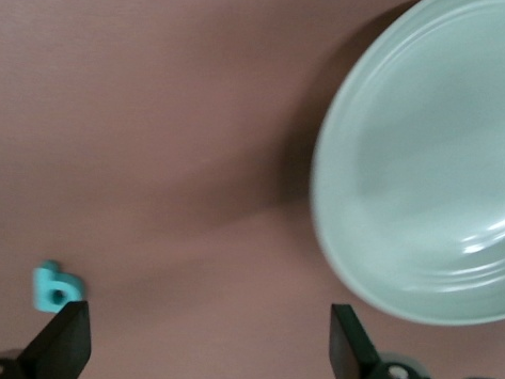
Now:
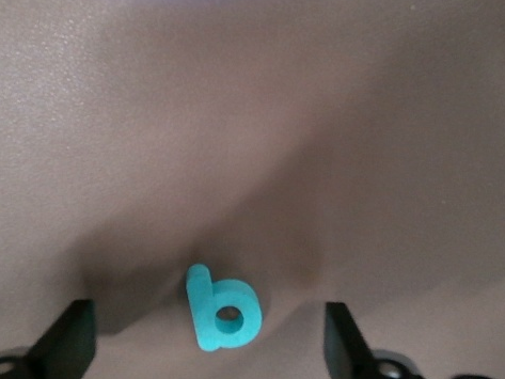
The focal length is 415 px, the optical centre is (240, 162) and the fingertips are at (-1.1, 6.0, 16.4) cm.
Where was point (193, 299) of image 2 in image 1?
[39, 281]
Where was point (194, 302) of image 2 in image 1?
[39, 284]
